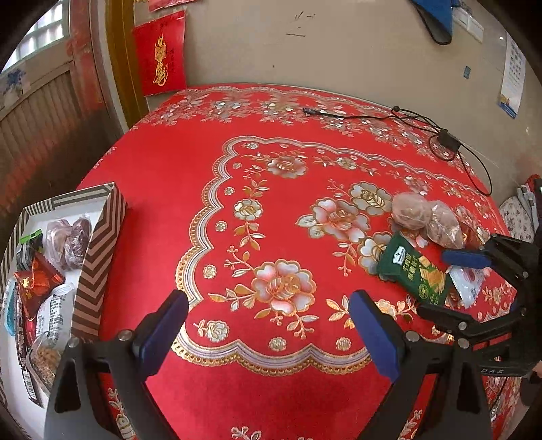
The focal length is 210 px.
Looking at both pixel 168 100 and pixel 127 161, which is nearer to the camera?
pixel 127 161

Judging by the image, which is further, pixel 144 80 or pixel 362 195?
pixel 144 80

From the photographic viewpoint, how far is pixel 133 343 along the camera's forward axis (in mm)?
61

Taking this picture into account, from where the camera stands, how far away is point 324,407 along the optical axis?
10.4 cm

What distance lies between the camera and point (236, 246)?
17.4 centimetres

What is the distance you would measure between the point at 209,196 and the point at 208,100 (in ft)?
1.006

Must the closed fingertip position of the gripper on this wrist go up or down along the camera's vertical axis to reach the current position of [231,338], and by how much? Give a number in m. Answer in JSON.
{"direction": "down", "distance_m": 0.040}

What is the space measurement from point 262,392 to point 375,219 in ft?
0.634

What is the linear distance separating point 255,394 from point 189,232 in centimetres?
14.5

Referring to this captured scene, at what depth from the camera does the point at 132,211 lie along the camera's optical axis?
190 mm

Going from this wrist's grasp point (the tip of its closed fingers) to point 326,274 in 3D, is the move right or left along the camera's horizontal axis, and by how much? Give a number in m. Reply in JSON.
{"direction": "right", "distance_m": 0.048}

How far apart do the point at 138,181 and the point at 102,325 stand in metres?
0.173

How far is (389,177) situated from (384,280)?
161 mm

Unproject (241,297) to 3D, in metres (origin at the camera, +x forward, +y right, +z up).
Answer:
(0.150, -0.020, -0.048)

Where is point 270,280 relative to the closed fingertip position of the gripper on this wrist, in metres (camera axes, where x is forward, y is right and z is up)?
(0.029, 0.002, -0.002)

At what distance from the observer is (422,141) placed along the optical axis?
0.354 m

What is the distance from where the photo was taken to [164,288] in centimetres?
14.8

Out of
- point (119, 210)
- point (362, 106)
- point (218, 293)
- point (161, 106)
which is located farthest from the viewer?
point (362, 106)

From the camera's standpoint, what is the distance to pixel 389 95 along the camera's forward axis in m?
0.428

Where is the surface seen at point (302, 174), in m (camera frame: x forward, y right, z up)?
(0.232, 0.040, 0.068)

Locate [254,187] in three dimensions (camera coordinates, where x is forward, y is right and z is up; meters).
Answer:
(0.216, -0.014, 0.049)

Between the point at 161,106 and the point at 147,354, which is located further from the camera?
the point at 161,106

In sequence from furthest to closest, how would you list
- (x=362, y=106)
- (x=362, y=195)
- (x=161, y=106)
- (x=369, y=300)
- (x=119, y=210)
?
1. (x=362, y=106)
2. (x=161, y=106)
3. (x=362, y=195)
4. (x=119, y=210)
5. (x=369, y=300)

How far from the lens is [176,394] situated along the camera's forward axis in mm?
103

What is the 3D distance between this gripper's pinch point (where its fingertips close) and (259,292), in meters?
0.025

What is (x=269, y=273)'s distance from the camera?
162 mm

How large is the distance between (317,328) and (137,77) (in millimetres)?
740
